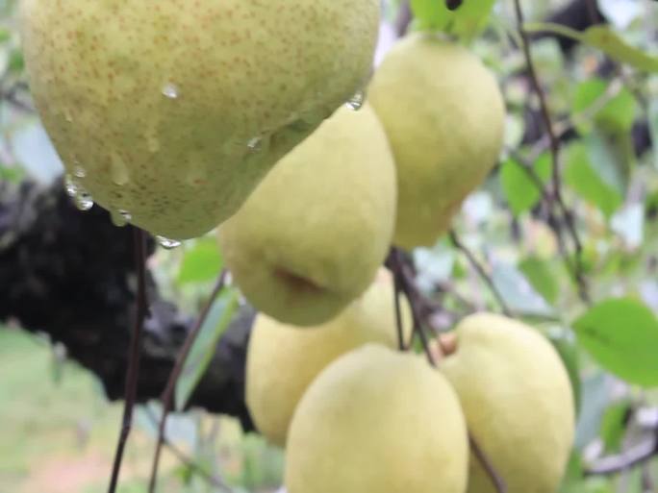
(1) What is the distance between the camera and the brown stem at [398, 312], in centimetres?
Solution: 60.7 cm.
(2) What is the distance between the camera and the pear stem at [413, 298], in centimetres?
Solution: 61.5 cm.
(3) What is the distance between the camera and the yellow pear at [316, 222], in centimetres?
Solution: 52.1 cm.
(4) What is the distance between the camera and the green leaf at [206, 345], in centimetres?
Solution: 65.1 cm.
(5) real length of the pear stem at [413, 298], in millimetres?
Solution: 56 mm.
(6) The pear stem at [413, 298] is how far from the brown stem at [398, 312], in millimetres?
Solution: 12 mm.
